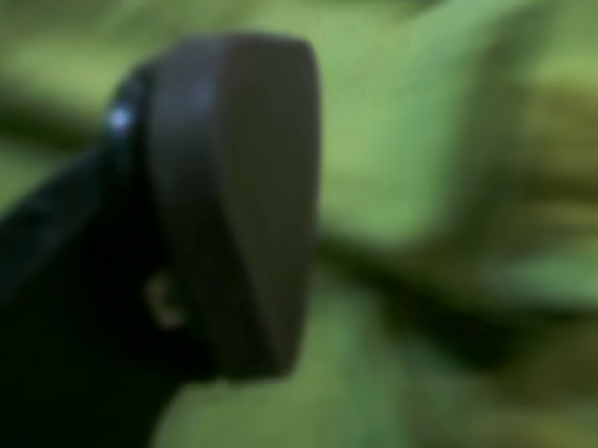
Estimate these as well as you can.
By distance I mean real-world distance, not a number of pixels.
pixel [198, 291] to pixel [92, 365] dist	1.2 centimetres.
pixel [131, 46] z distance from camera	17.6 centimetres.
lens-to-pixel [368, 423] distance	15.9 centimetres.
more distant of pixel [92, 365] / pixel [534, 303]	Pixel [534, 303].
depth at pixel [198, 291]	8.8 centimetres.
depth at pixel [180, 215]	8.4 centimetres.
